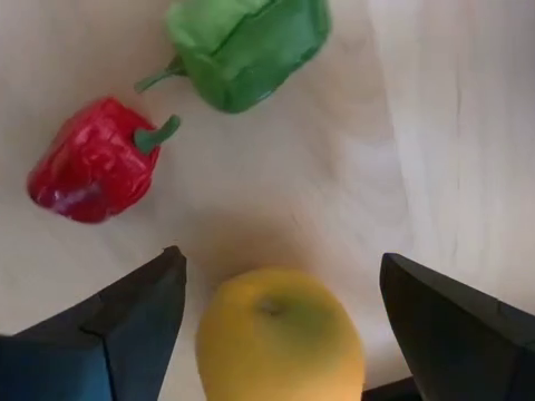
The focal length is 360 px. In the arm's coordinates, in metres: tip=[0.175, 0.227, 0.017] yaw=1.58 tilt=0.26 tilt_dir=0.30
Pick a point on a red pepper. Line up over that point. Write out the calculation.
Red pepper: at (96, 162)
Going straight down, the gripper lands at: (282, 224)
Gap right in the picture ≈ -0.047 m
Gap up in the picture ≈ 0.038 m
Picture right, in the arm's axes = (cos(yaw), sin(yaw)) = (cos(1.58), sin(1.58)) = (-0.009, 1.000)
Picture up, in the arm's axes = (-sin(yaw), cos(yaw)) = (-1.000, -0.009)
Move = gap right * picture right + gap up * picture up = -0.047 * (-0.009, 1.000) + 0.038 * (-1.000, -0.009) = (-0.038, -0.047) m
New position = tip + move = (0.175, 0.227) + (-0.038, -0.047) = (0.137, 0.180) m
Length of the move = sqrt((-0.038)^2 + (-0.047)^2) = 0.060 m
Already lined up (within 0.02 m)? 0.060 >= 0.02, so no
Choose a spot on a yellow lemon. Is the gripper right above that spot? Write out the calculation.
Yellow lemon: at (280, 341)
Going straight down, the gripper lands at: (282, 224)
Gap right in the picture ≈ -0.004 m
Gap up in the picture ≈ -0.016 m
Picture right, in the arm's axes = (cos(yaw), sin(yaw)) = (cos(1.58), sin(1.58)) = (-0.009, 1.000)
Picture up, in the arm's axes = (-sin(yaw), cos(yaw)) = (-1.000, -0.009)
Move = gap right * picture right + gap up * picture up = -0.004 * (-0.009, 1.000) + (-0.016) * (-1.000, -0.009) = (0.016, -0.004) m
New position = tip + move = (0.175, 0.227) + (0.016, -0.004) = (0.191, 0.223) m
Length of the move = sqrt(0.016^2 + (-0.004)^2) = 0.016 m
Lined up (within 0.02 m)? 0.016 < 0.02, so yes
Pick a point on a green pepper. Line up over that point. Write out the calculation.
Green pepper: at (247, 40)
Going straight down, the gripper lands at: (282, 224)
Gap right in the picture ≈ -0.011 m
Gap up in the picture ≈ 0.063 m
Picture right, in the arm's axes = (cos(yaw), sin(yaw)) = (cos(1.58), sin(1.58)) = (-0.009, 1.000)
Picture up, in the arm's axes = (-sin(yaw), cos(yaw)) = (-1.000, -0.009)
Move = gap right * picture right + gap up * picture up = -0.011 * (-0.009, 1.000) + 0.063 * (-1.000, -0.009) = (-0.063, -0.012) m
New position = tip + move = (0.175, 0.227) + (-0.063, -0.012) = (0.112, 0.215) m
Length of the move = sqrt((-0.063)^2 + (-0.012)^2) = 0.064 m
Already lined up (within 0.02 m)? 0.064 >= 0.02, so no
